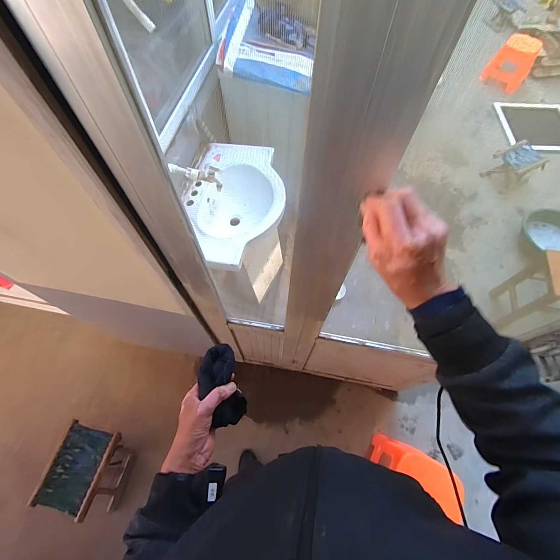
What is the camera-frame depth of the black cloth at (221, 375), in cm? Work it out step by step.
Opposite edges: (212, 346), (234, 425)
True size across the view ≈ 15.0 cm
Apparent size = sqrt((234 - 212)^2 + (425 - 346)^2) = 82 px
Focal length ≈ 300 px
Distance = focal length * true size / apparent size = 300 * 15.0 / 82 = 54.9 cm
